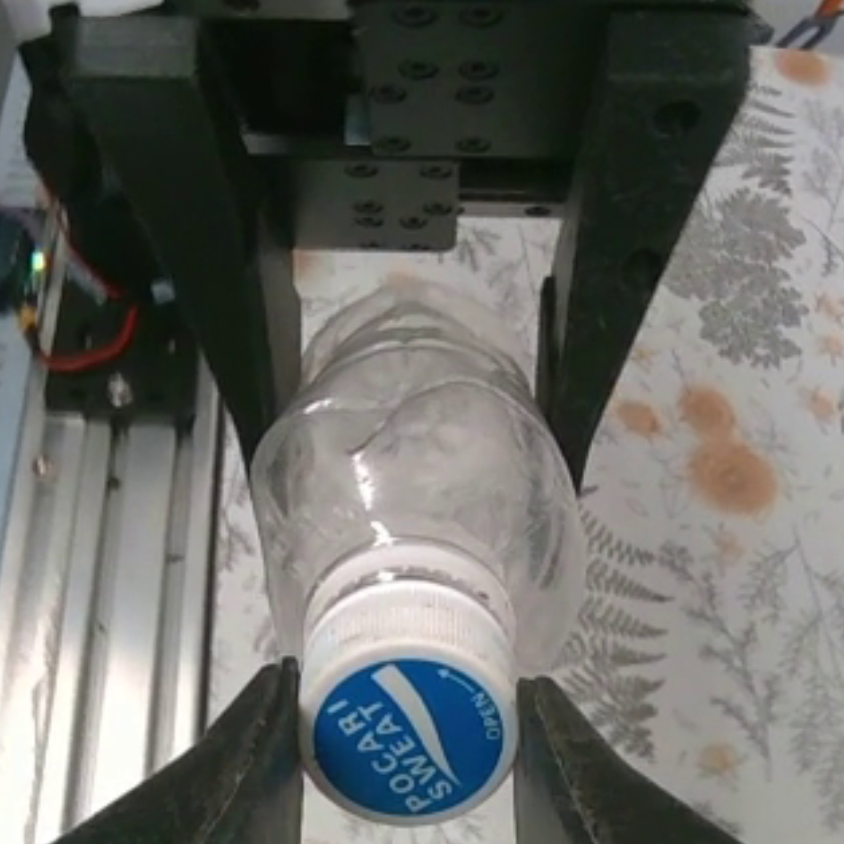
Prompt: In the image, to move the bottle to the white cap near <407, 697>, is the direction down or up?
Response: down

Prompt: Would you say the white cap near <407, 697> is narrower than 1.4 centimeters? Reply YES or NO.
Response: NO

